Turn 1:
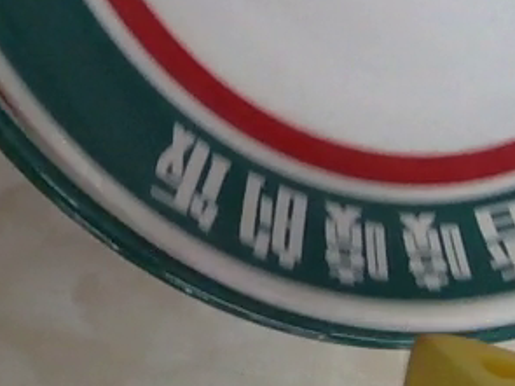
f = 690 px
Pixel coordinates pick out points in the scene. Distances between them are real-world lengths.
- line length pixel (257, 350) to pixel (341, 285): 4 centimetres
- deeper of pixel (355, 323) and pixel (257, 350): pixel (257, 350)
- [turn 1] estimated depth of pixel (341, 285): 11 centimetres
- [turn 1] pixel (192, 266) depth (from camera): 10 centimetres
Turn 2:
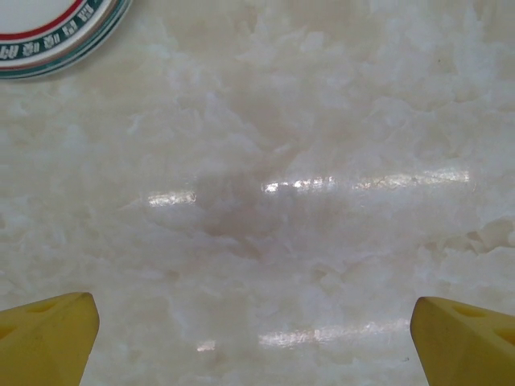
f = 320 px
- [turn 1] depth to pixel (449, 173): 12 centimetres
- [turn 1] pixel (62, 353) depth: 13 centimetres
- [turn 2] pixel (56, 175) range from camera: 25 centimetres
